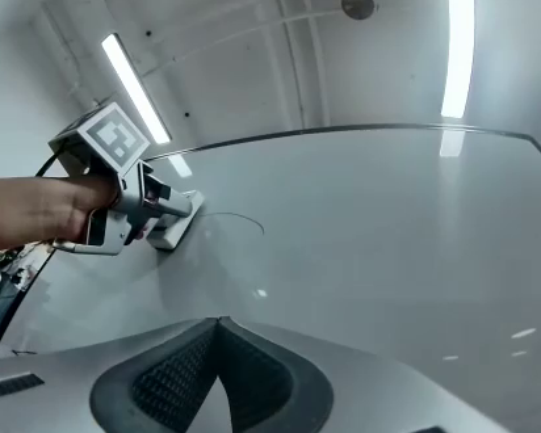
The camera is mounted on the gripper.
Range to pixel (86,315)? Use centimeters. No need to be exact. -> 21 centimeters
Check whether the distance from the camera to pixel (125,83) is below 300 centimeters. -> yes
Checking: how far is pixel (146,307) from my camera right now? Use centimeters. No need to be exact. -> 21 centimeters
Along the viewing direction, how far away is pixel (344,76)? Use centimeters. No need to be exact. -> 186 centimeters
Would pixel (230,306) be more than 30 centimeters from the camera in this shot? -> no
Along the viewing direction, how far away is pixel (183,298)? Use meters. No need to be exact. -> 0.21 meters
